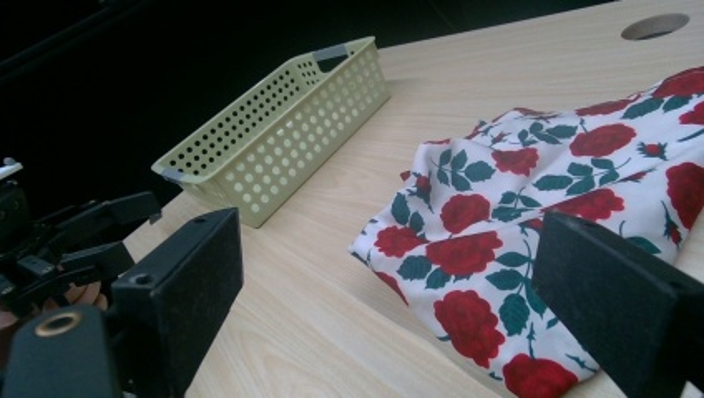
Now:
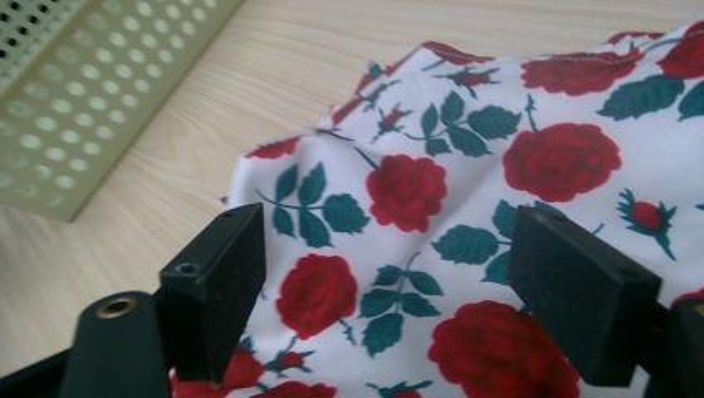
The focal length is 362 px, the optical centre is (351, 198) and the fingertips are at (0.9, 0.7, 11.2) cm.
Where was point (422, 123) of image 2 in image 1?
[518, 136]
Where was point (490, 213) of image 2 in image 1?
[565, 168]
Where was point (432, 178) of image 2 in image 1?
[529, 152]
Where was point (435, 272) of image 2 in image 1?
[535, 196]
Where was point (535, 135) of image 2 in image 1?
[587, 133]
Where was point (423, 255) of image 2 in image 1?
[527, 189]
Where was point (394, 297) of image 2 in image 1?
[511, 210]
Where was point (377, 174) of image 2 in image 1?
[497, 152]
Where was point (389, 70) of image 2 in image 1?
[493, 120]
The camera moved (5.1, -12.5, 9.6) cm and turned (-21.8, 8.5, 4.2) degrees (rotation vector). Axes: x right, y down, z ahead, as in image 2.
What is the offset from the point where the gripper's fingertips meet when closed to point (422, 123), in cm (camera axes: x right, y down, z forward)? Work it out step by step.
Match in image 1: (518, 136)
Lens distortion: small
With the camera's turn undone = (518, 136) rotated by (21.8, -8.5, -4.2) degrees = (466, -27)
Disparity in y = -27 − 123 = -150 px
Pixels from centre = -27 − 198 = -225 px
Depth = (focal length × move down − pixels from centre × move ahead) ÷ disparity = (362 × (-12.5) − (-225) × 9.6) ÷ (-150) = (-4525 − (-2160)) ÷ (-150) = -2365 ÷ (-150) = 15.8 cm
Right of the camera = (x − centre x) × depth ÷ focal length = (422 − 351) × 15.8 ÷ 362 = 3.1 cm
Down from the camera = (y − centre y) × depth ÷ focal length = (123 − 198) × 15.8 ÷ 362 = -3.3 cm
Offset = (right, down, depth) − fingertips = (3.1, -3.3, 15.8) − (0.9, 0.7, 11.2) = (2.2, -4.0, 4.6) cm
Would closing now pinch that exact spot? no
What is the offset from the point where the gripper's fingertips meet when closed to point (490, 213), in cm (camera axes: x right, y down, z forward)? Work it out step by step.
Match in image 1: (565, 168)
Lens distortion: small
With the camera's turn undone = (565, 168) rotated by (21.8, -8.5, -4.2) degrees = (509, 10)
Disparity in y = 10 − 213 = -203 px
Pixels from centre = 10 − 198 = -188 px
Depth = (focal length × move down − pixels from centre × move ahead) ÷ disparity = (362 × (-12.5) − (-188) × 9.6) ÷ (-203) = (-4525 − (-1804.8)) ÷ (-203) = -2720.2 ÷ (-203) = 13.4 cm
Right of the camera = (x − centre x) × depth ÷ focal length = (490 − 351) × 13.4 ÷ 362 = 5.1 cm
Down from the camera = (y − centre y) × depth ÷ focal length = (213 − 198) × 13.4 ÷ 362 = 0.6 cm
Offset = (right, down, depth) − fingertips = (5.1, 0.6, 13.4) − (0.9, 0.7, 11.2) = (4.2, -0.1, 2.2) cm
Would closing now pinch that exact spot? no
